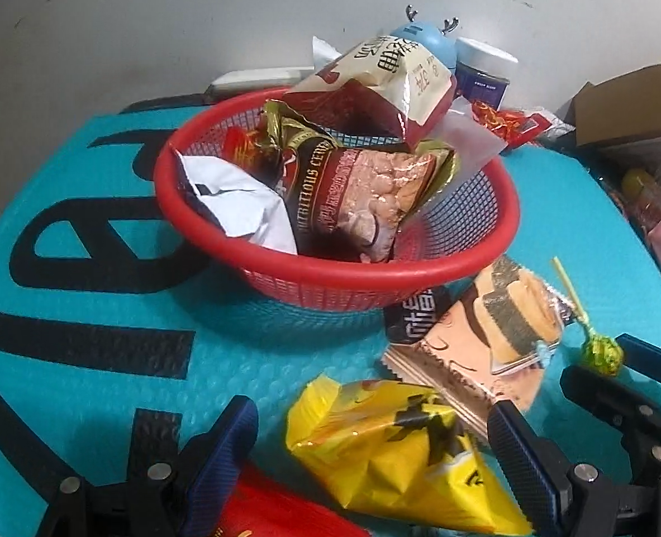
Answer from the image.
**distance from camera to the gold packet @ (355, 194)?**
5 inches

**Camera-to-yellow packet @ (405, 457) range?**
3 inches

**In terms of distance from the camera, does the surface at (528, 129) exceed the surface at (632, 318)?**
yes

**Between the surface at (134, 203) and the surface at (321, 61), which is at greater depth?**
the surface at (321, 61)

